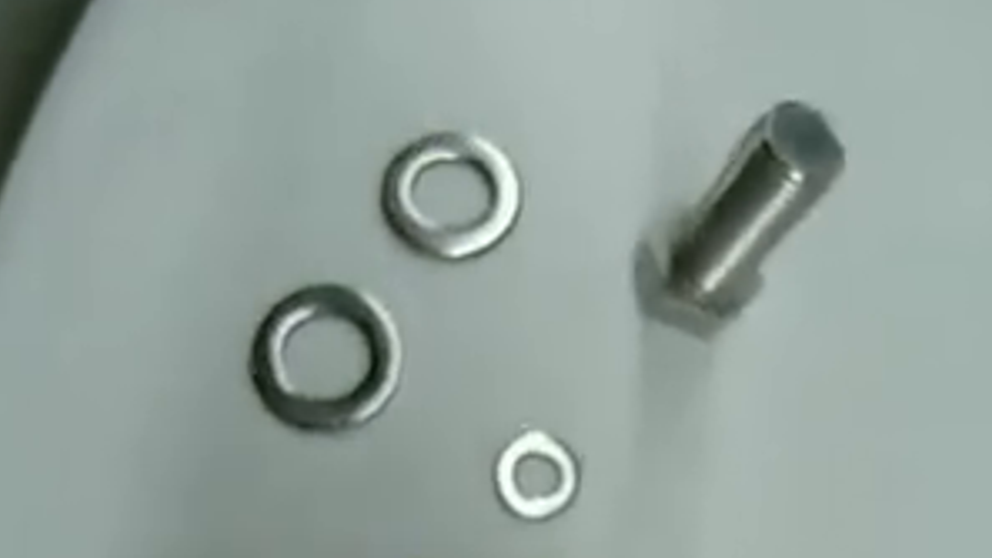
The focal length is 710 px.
Query: Let's figure out how wide the small washer seen at <539, 472> is.
Result: around 1.9cm
Query: I want to know how far the small washer seen at <539, 472> is from the large bolt seen at <753, 218>.
Result: around 7.2cm
Query: How far off is the small washer seen at <539, 472> from whoever took this picture?
Result: around 15.4cm
